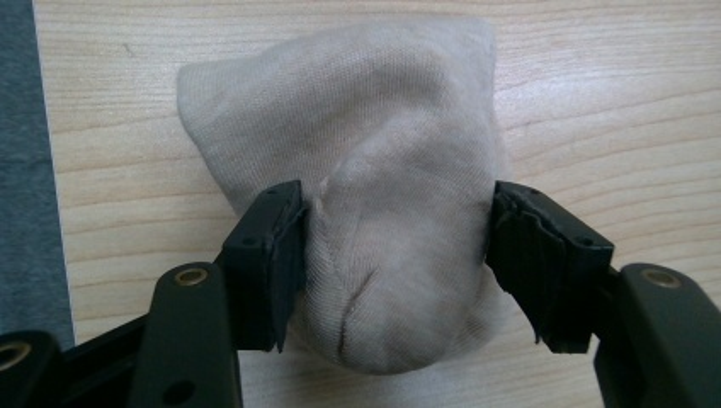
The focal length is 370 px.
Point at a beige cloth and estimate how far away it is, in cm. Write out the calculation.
Position in the image: (351, 113)
Opposite edges: (332, 32), (363, 370)
Size in pixels = sqrt((363 - 332)**2 + (370 - 32)**2) = 339 px
Physical size ~ 8.5 cm
Depth = focal length * physical size / size in pixels = 370 * 8.5 / 339 = 9.3 cm
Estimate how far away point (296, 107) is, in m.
0.091
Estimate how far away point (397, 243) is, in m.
0.094
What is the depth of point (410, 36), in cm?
9.0
